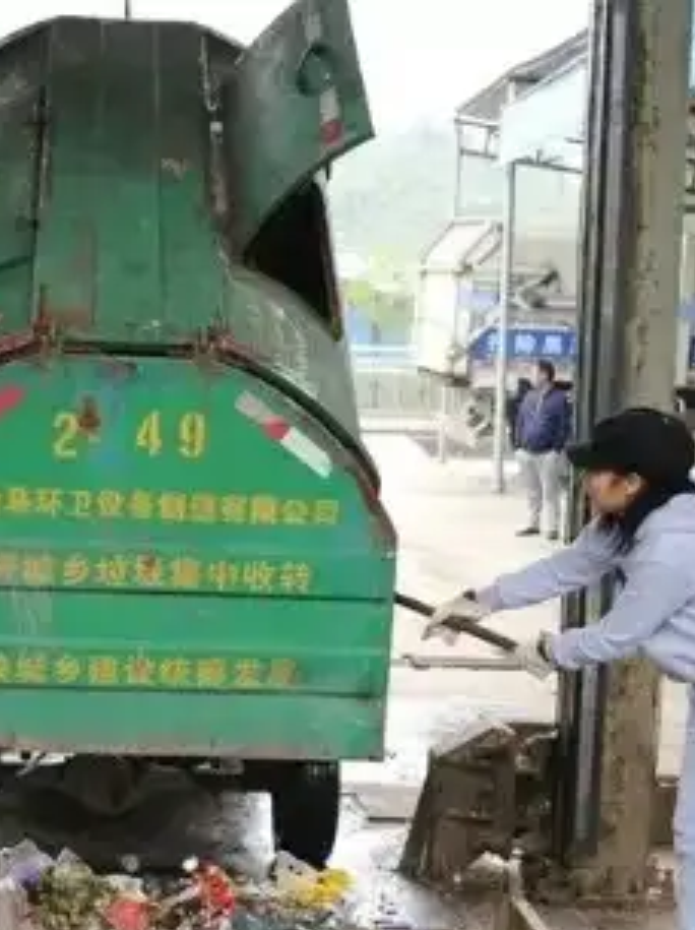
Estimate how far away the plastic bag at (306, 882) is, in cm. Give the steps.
Edges: (270, 872), (350, 895)
Actual size ≈ 24.3 cm
Size in pixels = √((350 - 270)² + (895 - 872)²) = 83 px
Focal length ≈ 1940 px
Depth = focal length × actual size / size in pixels = 1940 × 24.3 / 83 = 568.0 cm
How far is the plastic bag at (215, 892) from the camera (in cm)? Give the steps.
Edges: (212, 863), (212, 921)
Actual size ≈ 15.8 cm
Size in pixels = 921 - 863 = 58 px
Depth = focal length × actual size / size in pixels = 1940 × 15.8 / 58 = 528.5 cm
